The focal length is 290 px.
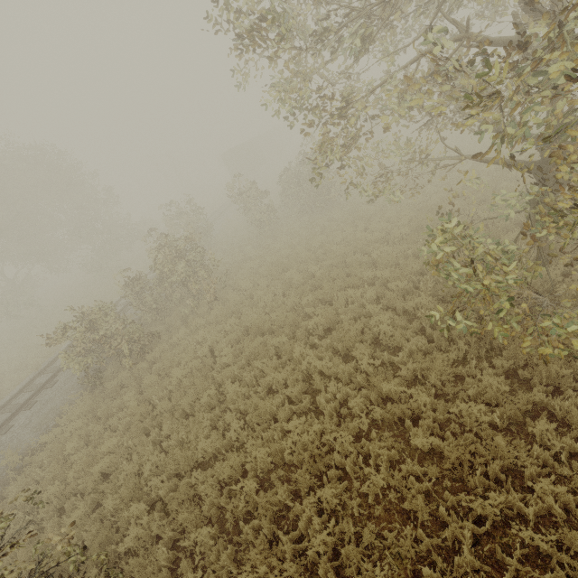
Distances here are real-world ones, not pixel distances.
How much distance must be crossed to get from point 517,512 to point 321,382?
14.2 ft

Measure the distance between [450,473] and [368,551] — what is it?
192cm

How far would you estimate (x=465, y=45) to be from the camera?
5828 millimetres

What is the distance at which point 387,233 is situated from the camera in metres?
13.5

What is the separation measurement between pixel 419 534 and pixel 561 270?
726 centimetres

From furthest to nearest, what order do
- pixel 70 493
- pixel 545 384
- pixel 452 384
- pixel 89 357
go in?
pixel 89 357 → pixel 70 493 → pixel 452 384 → pixel 545 384

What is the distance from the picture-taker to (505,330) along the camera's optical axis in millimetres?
5449

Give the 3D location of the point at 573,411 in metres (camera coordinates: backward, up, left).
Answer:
(-4.89, -2.07, -4.81)

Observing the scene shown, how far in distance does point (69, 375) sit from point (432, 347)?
14.7m

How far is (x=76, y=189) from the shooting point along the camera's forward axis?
2583 centimetres

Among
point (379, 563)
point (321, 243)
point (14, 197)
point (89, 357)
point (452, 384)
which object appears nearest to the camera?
point (379, 563)

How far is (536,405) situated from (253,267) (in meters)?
13.1

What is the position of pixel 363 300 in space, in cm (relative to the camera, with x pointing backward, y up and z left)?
(-970, -38, -250)

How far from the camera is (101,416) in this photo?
32.6ft

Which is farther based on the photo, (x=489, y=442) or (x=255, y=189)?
(x=255, y=189)

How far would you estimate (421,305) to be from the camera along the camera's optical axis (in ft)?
27.1

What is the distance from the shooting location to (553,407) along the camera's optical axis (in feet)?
17.5

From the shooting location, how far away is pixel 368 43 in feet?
20.7

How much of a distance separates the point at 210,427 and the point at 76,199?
27.5 m

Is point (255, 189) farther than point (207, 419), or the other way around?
point (255, 189)

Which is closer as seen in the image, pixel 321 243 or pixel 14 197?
pixel 321 243

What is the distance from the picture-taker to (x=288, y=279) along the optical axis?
13.2m

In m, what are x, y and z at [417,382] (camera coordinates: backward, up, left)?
(-6.65, -2.15, -2.96)
